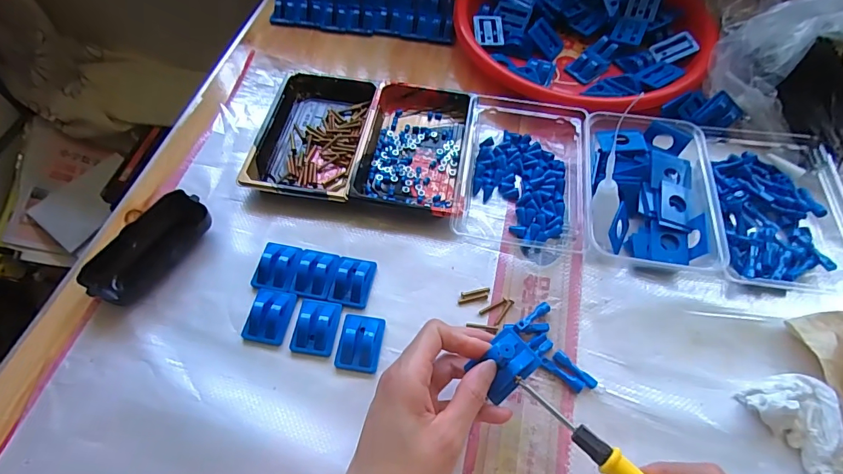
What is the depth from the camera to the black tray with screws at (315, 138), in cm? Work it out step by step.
Opposite edges: (323, 75), (290, 195)
Real size parallel to the image plane ≈ 13.2 cm
Size in pixels = √((323 − 290)² + (195 − 75)²) = 124 px
Focal length ≈ 440 px
Distance from the camera = focal length × real size / size in pixels = 440 × 13.2 / 124 = 46.8 cm
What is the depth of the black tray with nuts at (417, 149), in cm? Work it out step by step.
Opposite edges: (426, 88), (401, 206)
Real size parallel to the image plane ≈ 12.4 cm
Size in pixels = √((426 − 401)² + (206 − 88)²) = 121 px
Distance from the camera = focal length × real size / size in pixels = 440 × 12.4 / 121 = 45.1 cm
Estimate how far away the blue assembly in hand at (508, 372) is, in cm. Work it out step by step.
Opposite edges: (488, 398), (535, 352)
Real size parallel to the image plane ≈ 4.5 cm
Size in pixels = √((535 − 488)² + (398 − 352)²) = 66 px
Distance from the camera = focal length × real size / size in pixels = 440 × 4.5 / 66 = 30.0 cm
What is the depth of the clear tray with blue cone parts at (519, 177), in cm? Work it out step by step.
Opposite edges: (519, 100), (520, 250)
Real size parallel to the image plane ≈ 14.7 cm
Size in pixels = √((520 − 519)² + (250 − 100)²) = 150 px
Distance from the camera = focal length × real size / size in pixels = 440 × 14.7 / 150 = 43.1 cm
